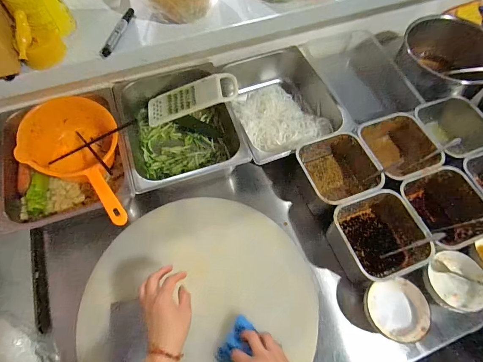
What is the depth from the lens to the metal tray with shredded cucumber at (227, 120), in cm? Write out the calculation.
Edges: (126, 150), (241, 127)
Actual size parallel to the image plane ≈ 29.6 cm
Apparent size = sqrt((241 - 126)^2 + (150 - 127)^2) = 117 px
Focal length ≈ 290 px
Distance from the camera = focal length * actual size / apparent size = 290 * 29.6 / 117 = 73.4 cm
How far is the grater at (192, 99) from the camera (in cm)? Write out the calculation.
Edges: (148, 112), (237, 82)
Actual size parallel to the image plane ≈ 24.1 cm
Apparent size = sqrt((237 - 148)^2 + (112 - 82)^2) = 94 px
Distance from the camera = focal length * actual size / apparent size = 290 * 24.1 / 94 = 74.4 cm
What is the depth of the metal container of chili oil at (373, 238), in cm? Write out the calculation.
Edges: (335, 255), (421, 220)
Actual size parallel to the image plane ≈ 19.2 cm
Apparent size = sqrt((421 - 335)^2 + (255 - 220)^2) = 93 px
Distance from the camera = focal length * actual size / apparent size = 290 * 19.2 / 93 = 59.9 cm
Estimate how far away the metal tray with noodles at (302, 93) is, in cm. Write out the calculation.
Edges: (253, 56), (288, 155)
Actual size parallel to the image plane ≈ 28.1 cm
Apparent size = sqrt((288 - 253)^2 + (155 - 56)^2) = 105 px
Distance from the camera = focal length * actual size / apparent size = 290 * 28.1 / 105 = 77.6 cm
